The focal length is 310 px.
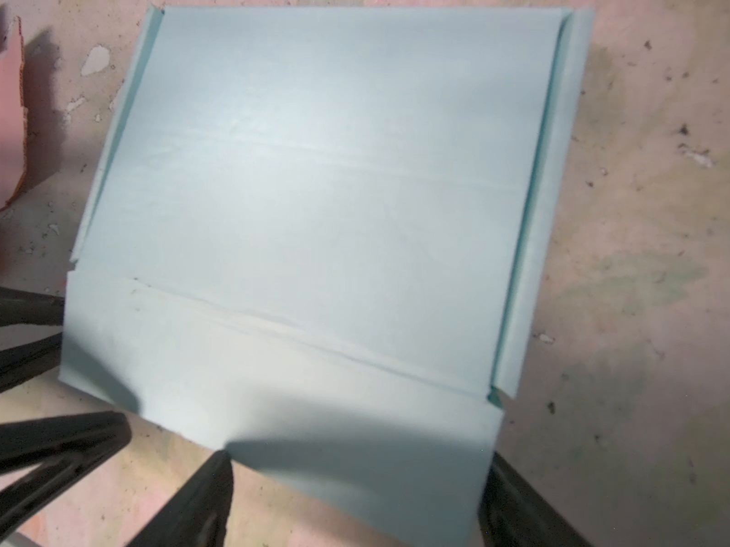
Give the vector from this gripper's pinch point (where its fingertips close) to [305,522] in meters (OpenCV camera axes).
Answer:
(-0.018, 0.042, 0.030)

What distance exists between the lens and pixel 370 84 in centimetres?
9.9

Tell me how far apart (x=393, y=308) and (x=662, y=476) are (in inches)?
4.20

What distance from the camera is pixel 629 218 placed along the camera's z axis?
11.8 cm

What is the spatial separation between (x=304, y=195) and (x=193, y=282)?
0.045 metres

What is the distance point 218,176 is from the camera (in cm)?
10.2

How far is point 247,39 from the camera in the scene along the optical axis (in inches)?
4.35

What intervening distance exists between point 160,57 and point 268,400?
0.125m

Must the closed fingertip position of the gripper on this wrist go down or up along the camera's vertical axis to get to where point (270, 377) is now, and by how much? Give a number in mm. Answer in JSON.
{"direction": "up", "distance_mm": 25}

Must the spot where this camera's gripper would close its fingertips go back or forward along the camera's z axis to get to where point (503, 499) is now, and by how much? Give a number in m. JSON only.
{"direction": "back", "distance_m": 0.017}

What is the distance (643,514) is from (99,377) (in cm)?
19.1

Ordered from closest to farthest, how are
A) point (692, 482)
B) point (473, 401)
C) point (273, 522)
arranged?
point (473, 401) < point (692, 482) < point (273, 522)

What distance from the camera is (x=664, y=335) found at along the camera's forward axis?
11.1cm

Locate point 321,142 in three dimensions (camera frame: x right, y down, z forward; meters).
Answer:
(-0.014, -0.038, 0.098)

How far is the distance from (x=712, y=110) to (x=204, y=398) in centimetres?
19.7

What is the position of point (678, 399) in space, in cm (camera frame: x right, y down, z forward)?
(10.4, 3.9, 10.8)

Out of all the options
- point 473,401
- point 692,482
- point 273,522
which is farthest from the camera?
point 273,522

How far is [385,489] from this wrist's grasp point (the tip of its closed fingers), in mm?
16

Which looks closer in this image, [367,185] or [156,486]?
[367,185]

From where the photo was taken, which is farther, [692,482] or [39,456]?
[692,482]

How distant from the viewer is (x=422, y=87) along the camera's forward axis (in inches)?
3.76

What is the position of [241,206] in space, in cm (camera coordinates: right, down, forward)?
(-4.0, -2.0, 9.9)

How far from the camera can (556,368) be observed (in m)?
0.115

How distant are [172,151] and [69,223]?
4.66 inches

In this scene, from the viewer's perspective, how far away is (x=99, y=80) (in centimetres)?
17.9

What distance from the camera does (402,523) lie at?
81 millimetres
